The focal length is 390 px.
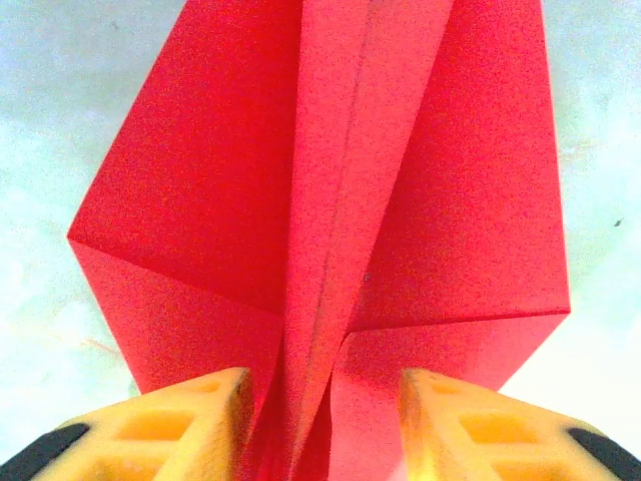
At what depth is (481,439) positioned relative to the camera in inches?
2.77

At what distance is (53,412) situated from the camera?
0.114 m

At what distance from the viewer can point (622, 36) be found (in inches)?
3.92

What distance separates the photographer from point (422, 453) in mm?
81

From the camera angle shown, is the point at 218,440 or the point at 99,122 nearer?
the point at 218,440

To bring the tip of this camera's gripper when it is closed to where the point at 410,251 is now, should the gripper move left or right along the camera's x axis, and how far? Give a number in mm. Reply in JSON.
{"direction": "right", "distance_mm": 21}

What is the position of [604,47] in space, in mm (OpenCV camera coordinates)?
(73, -49, 100)

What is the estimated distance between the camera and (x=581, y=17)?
3.90 inches

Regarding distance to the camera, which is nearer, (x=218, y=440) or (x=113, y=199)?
(x=218, y=440)

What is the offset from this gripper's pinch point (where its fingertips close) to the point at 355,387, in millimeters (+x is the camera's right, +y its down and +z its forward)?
(8, 9, 8)

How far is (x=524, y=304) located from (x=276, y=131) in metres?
0.075

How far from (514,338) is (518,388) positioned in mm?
22

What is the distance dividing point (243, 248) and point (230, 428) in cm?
4.1

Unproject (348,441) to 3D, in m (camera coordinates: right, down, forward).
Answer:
(0.008, 0.056, 0.109)

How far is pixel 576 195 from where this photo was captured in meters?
0.105

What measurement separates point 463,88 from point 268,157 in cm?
5.0

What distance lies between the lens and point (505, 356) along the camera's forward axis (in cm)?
10.2

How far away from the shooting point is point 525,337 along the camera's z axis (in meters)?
0.100

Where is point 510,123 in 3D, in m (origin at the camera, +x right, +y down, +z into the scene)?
(0.046, -0.028, 0.095)

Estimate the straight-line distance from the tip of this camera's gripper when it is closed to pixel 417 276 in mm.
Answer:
31

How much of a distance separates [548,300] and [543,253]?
0.039 ft

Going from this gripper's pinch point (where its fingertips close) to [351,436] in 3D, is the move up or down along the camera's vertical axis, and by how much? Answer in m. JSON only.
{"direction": "down", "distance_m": 0.024}

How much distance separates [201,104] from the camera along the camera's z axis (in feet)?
0.312

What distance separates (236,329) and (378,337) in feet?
0.117
